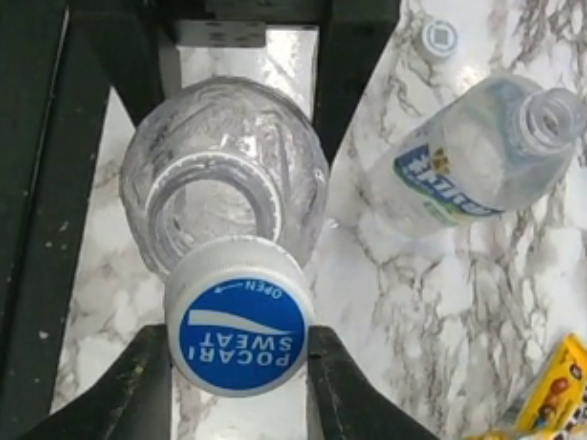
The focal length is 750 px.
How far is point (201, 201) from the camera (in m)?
0.179
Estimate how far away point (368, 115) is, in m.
0.538
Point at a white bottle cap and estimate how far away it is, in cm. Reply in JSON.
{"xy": [239, 312], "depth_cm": 13.9}
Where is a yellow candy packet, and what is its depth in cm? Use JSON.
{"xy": [570, 395], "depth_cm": 51.0}
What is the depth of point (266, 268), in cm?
13.9
